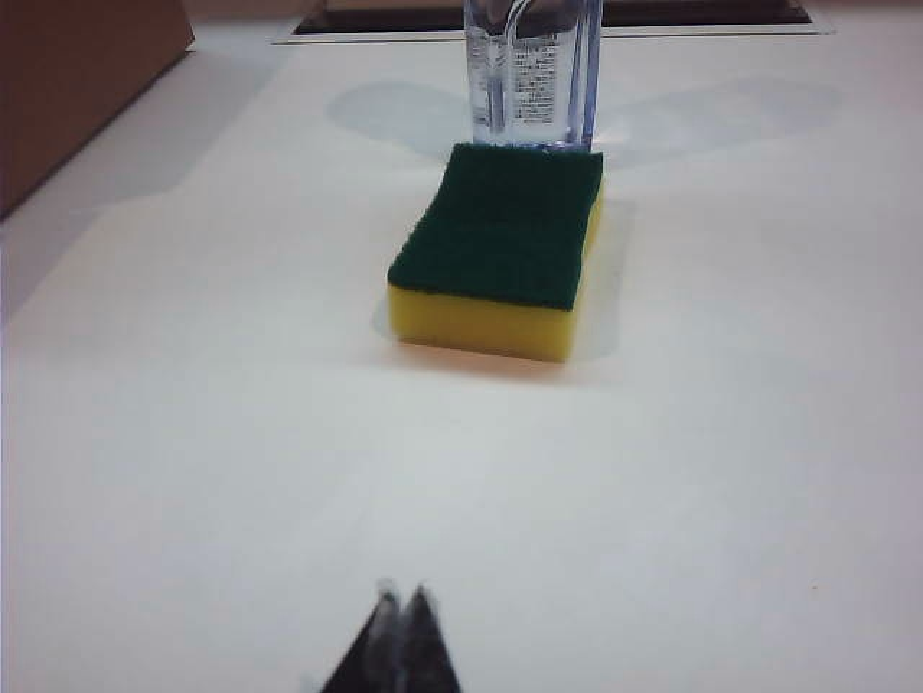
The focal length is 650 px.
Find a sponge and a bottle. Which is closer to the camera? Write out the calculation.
Sponge: at (485, 273), depth ≈ 24.0 cm
Bottle: at (534, 49), depth ≈ 28.9 cm
Compare the depths: 24.0 < 28.9
Answer: sponge
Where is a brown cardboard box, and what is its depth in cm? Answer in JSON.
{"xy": [75, 58], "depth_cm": 37.1}
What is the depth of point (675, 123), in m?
0.362
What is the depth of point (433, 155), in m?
0.356
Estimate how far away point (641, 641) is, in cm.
17.2
